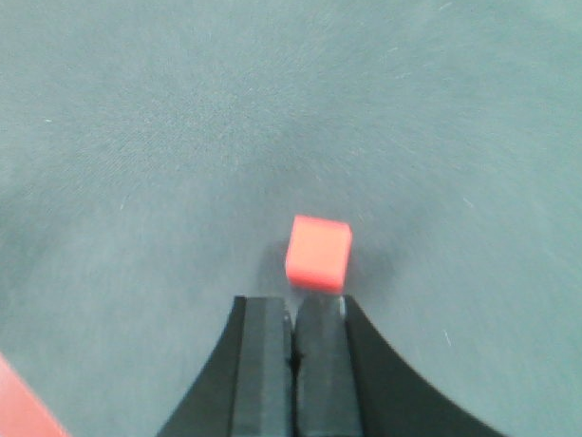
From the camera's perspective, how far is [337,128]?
0.350 meters

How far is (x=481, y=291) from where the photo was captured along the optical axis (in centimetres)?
30.4

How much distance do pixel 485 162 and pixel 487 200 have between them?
29 millimetres

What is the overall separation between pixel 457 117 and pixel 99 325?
0.946 ft

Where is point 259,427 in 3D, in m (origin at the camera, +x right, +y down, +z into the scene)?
(-0.005, 0.033, 0.075)

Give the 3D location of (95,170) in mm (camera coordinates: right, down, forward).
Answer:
(-144, -35, 347)

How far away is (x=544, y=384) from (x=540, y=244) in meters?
0.087

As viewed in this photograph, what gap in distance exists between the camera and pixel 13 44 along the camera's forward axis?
1.282 feet

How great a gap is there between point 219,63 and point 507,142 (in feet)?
0.743

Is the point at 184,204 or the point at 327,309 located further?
the point at 184,204

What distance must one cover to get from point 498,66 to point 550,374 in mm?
224

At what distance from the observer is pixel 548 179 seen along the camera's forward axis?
0.328m

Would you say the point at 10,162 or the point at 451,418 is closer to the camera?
the point at 451,418

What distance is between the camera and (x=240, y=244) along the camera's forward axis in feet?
1.054

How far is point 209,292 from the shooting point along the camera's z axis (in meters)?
0.311

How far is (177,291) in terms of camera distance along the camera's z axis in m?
0.312

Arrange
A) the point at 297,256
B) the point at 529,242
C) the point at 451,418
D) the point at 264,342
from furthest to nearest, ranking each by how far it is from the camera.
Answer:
1. the point at 529,242
2. the point at 297,256
3. the point at 264,342
4. the point at 451,418

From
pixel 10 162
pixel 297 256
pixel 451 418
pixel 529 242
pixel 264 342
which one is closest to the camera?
pixel 451 418

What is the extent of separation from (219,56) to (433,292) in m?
0.243

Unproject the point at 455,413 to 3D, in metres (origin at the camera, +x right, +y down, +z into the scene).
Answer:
(0.025, 0.030, 0.074)

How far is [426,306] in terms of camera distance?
301mm

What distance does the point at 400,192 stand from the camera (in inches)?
12.98
